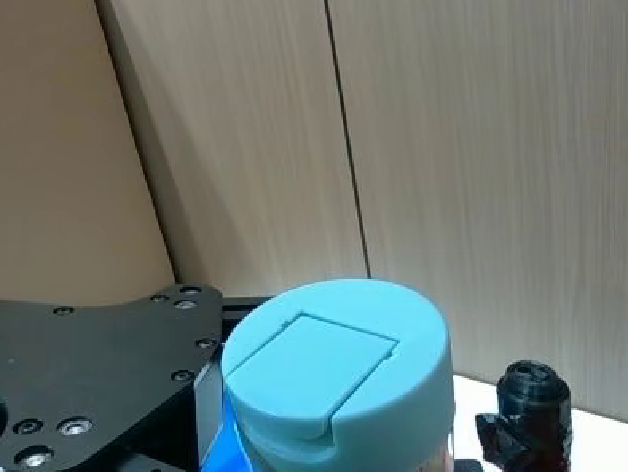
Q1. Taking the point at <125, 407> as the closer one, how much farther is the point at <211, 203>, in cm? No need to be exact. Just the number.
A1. 72

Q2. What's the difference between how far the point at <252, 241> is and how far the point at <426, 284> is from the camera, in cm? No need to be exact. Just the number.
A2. 18

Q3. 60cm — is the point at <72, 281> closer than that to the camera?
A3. Nope.

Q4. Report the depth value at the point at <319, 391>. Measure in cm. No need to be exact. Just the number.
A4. 11

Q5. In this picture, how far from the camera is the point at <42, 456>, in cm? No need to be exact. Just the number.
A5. 11

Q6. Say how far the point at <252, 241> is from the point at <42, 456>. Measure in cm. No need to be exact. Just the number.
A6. 70

